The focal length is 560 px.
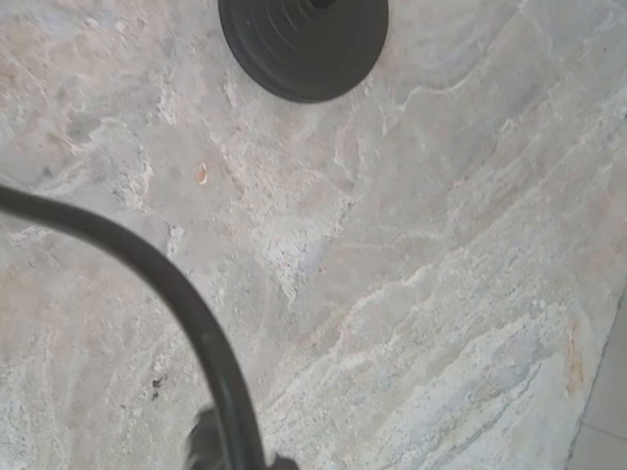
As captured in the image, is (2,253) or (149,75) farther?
(149,75)

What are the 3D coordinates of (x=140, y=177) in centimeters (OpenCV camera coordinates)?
(-10.2, -3.2, 31.4)

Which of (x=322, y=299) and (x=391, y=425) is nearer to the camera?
(x=322, y=299)

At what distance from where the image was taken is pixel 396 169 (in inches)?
15.38

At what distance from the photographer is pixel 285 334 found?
356 mm

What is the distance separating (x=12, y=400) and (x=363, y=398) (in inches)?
8.33

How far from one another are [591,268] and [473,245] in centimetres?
11.6

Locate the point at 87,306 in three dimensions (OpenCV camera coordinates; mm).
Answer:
(-127, 36, 303)

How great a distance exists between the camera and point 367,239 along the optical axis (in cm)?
38.1

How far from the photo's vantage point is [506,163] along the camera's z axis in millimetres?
434

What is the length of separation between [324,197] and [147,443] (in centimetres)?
17.3

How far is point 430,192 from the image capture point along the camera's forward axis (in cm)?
40.4

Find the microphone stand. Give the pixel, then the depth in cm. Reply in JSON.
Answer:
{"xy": [302, 4], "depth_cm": 34.0}

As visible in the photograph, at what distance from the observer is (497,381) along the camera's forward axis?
16.98 inches

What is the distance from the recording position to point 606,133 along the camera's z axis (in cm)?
48.0

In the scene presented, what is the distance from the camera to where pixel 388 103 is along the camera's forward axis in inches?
15.25

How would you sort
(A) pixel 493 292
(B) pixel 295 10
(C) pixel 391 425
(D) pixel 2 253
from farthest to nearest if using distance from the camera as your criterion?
(A) pixel 493 292 > (C) pixel 391 425 > (B) pixel 295 10 > (D) pixel 2 253

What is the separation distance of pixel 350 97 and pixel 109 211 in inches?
6.80
